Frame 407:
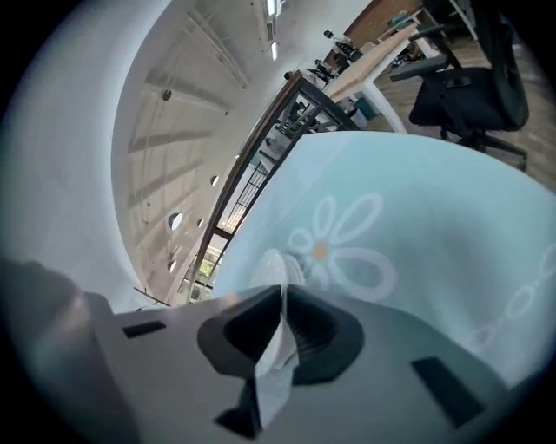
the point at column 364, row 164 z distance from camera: 139 mm
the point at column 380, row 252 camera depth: 83 mm
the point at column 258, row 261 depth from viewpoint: 283 mm
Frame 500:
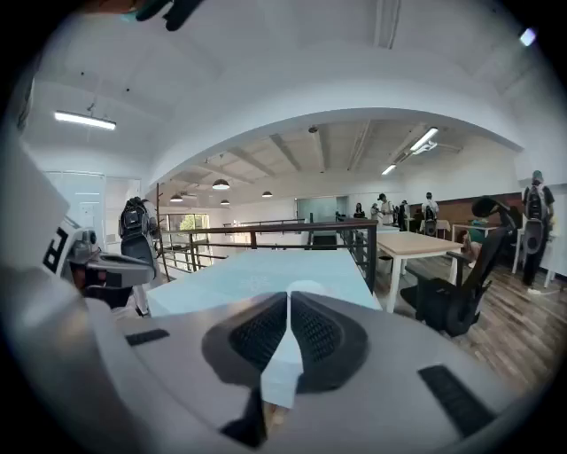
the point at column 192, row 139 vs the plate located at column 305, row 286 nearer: the plate located at column 305, row 286
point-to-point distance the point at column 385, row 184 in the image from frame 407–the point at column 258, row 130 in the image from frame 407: 792 mm
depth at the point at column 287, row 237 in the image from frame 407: 221 mm
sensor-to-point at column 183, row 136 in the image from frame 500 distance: 1810 mm
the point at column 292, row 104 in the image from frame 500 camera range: 1197 mm
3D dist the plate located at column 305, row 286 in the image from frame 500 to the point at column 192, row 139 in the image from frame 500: 2648 mm
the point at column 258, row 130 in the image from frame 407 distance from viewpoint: 674 mm
